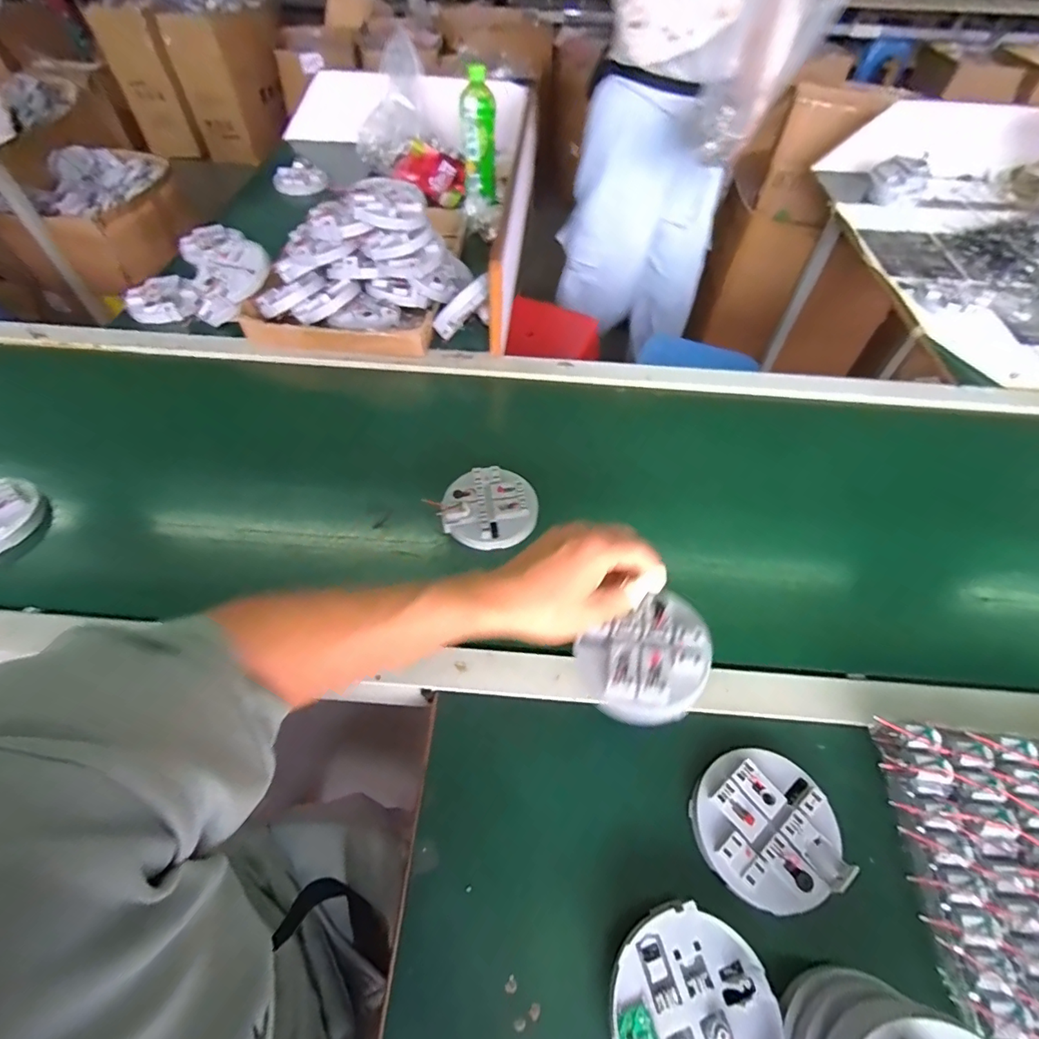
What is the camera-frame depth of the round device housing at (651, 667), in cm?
39.1
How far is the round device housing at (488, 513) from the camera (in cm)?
55.5
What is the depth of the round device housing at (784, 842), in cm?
38.1
